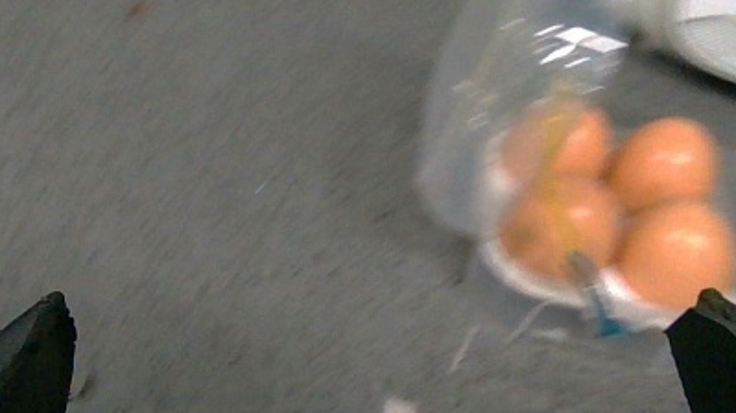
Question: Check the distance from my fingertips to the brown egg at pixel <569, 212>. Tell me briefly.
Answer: 0.175 metres, roughly.

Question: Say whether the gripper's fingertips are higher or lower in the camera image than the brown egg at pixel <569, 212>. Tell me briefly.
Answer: In the camera image, the gripper's fingertips appear lower than the brown egg at pixel <569, 212>.

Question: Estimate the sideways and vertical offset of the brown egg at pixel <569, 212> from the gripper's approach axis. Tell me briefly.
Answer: Shift 0.083 metres to the right and 0.074 metres down.

